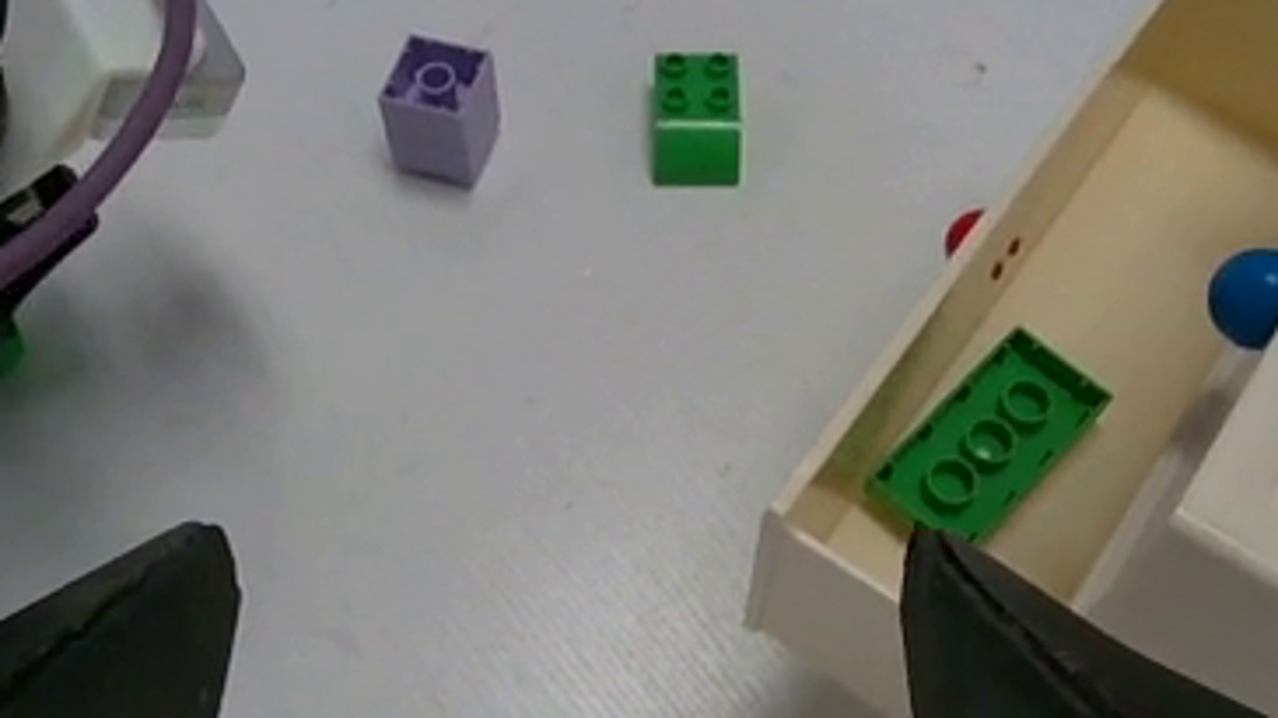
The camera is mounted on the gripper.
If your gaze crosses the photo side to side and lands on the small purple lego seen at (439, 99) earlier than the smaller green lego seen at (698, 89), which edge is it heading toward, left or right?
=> right
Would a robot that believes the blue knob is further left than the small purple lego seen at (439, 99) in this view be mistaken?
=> yes
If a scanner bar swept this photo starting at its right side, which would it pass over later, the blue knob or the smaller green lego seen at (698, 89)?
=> the smaller green lego
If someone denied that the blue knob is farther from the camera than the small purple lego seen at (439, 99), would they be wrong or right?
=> right
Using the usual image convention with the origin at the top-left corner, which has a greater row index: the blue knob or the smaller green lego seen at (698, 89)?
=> the blue knob
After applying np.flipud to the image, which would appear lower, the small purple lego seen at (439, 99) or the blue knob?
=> the small purple lego
